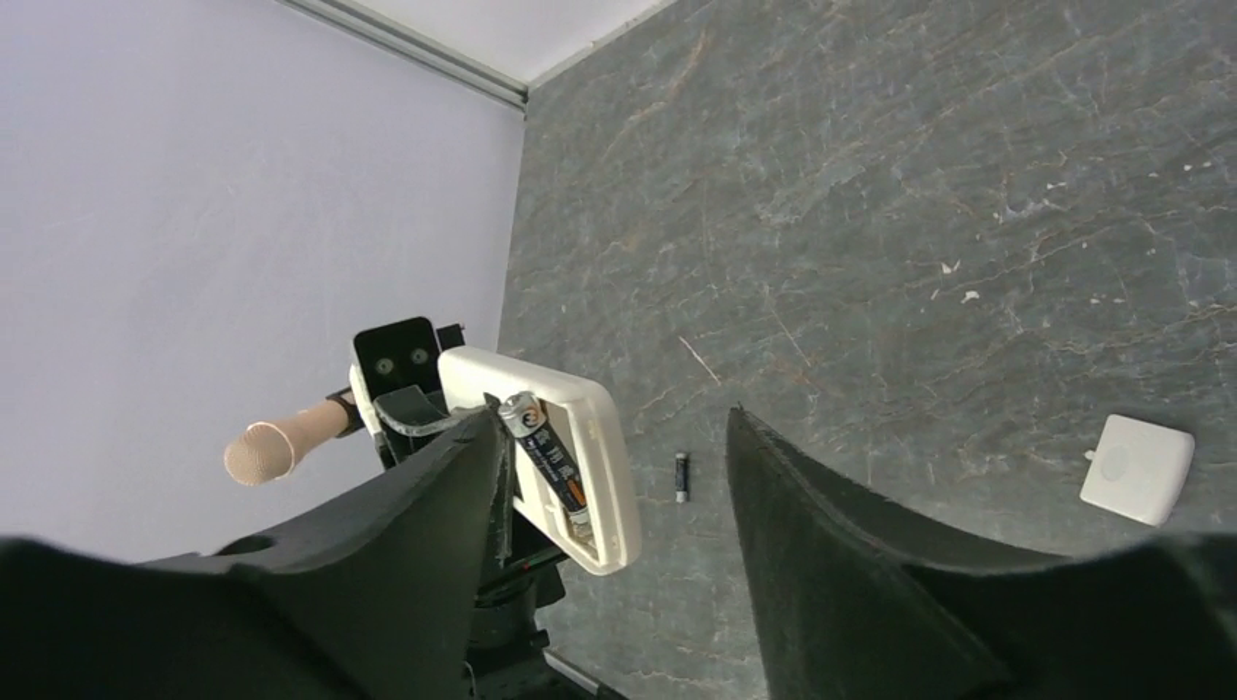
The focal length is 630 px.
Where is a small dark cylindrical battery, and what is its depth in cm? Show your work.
Location: (521, 411)
Endpoints: (512, 397), (588, 518)
Size in pixels = √((588 − 512)² + (518 − 397)²) = 143 px
Actual size ≈ 4.0 cm
Depth = focal length × actual size / size in pixels = 630 × 4.0 / 143 = 17.6 cm
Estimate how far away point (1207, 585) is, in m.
0.032
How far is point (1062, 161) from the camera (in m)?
0.369
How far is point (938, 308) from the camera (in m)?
0.412
